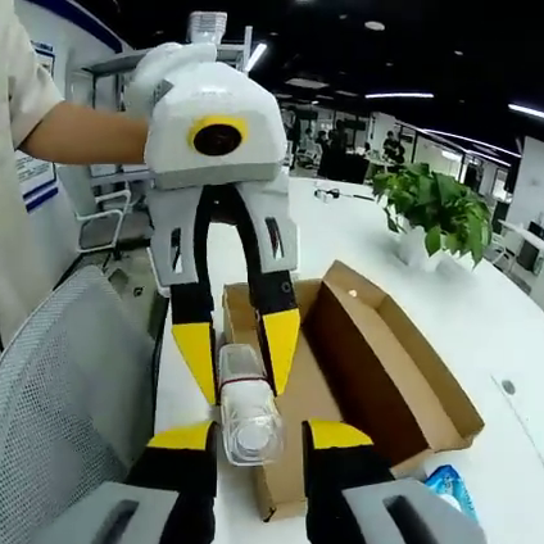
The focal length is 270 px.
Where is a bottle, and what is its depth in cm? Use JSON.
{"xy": [250, 420], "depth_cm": 11.3}
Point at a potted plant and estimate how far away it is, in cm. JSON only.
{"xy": [435, 212], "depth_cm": 52.7}
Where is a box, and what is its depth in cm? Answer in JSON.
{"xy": [367, 371], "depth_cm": 29.5}
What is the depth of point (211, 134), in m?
0.106
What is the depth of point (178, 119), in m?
0.097
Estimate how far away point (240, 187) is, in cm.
15.4
